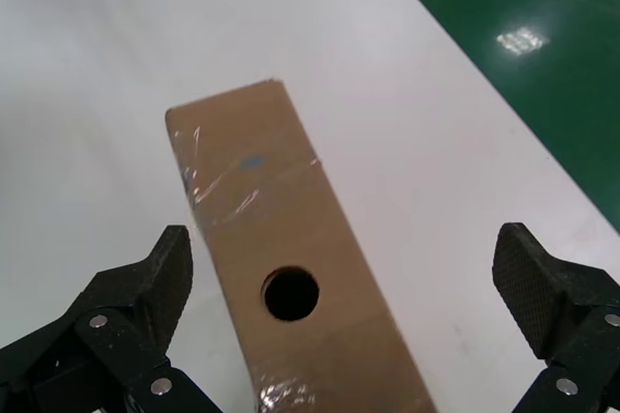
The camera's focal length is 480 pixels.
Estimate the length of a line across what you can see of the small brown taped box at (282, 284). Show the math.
Real span ≈ 4.6 cm
Edges: (229, 310), (359, 249)
Span in the image = √((359 - 229)² + (310 - 249)²) = 144 px
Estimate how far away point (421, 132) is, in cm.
43.7
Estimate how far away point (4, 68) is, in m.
0.457
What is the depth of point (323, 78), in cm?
46.2
